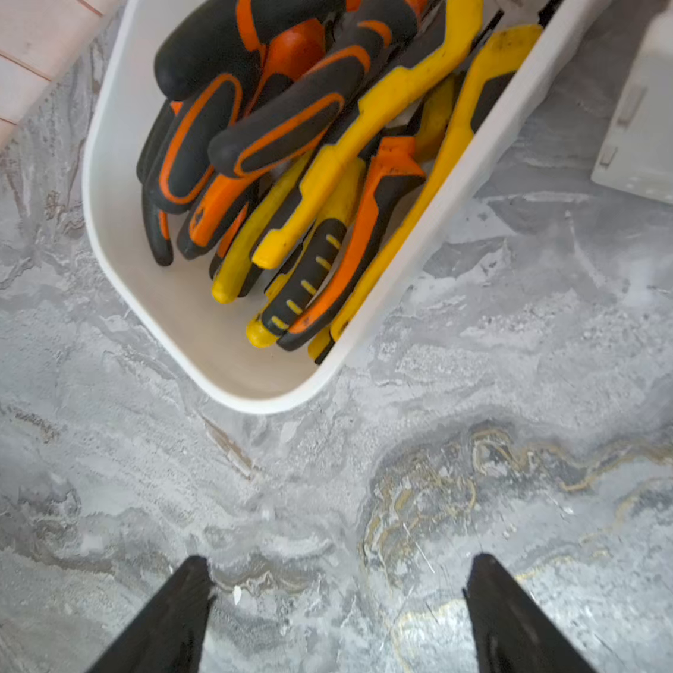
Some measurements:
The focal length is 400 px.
(1) Approach-axis distance from fingertips to the white storage box seen at [260, 380], please. Report lengths in cm.
Solution: Roughly 8.9 centimetres ahead of the tips.
(2) Which way to the white storage box seen at [260, 380] from the tool tip, left or right?
Solution: From what I can see, left.
